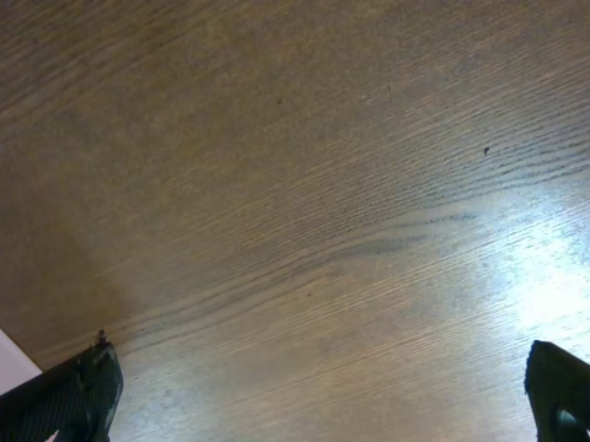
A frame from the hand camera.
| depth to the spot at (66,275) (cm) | 28.2 |
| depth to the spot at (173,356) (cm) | 30.4 |
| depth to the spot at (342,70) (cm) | 22.4 |
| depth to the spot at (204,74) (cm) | 22.9 |
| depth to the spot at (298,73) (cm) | 22.6 |
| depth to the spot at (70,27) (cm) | 22.3 |
